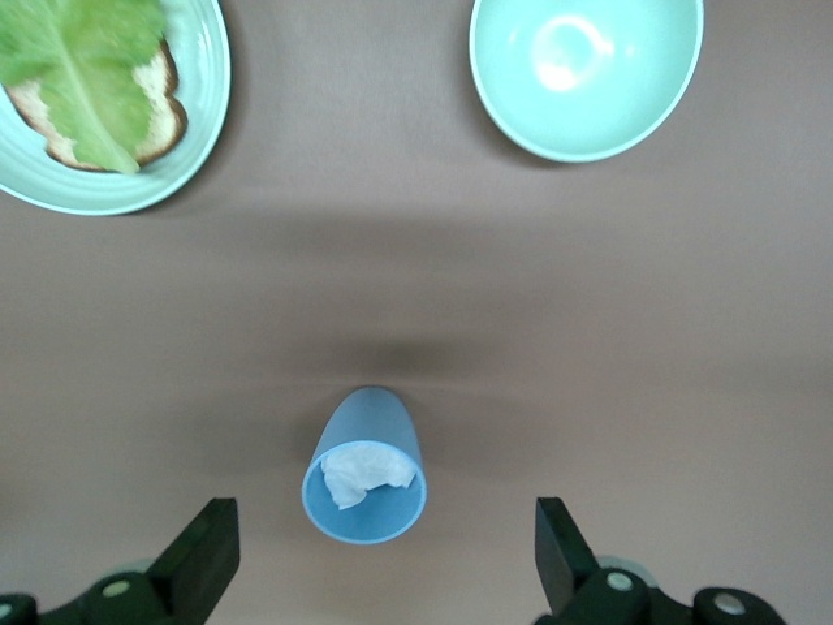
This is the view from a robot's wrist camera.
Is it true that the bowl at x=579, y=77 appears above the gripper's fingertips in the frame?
Yes.
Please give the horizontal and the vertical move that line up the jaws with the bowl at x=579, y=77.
Right by 11.6 centimetres, up by 20.7 centimetres.
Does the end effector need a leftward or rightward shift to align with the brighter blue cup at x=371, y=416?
Left.
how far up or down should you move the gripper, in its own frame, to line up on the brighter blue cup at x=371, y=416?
Down by 2.3 centimetres.
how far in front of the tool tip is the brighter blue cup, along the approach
18.9 centimetres.
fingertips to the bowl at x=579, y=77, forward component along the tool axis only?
18.9 centimetres.
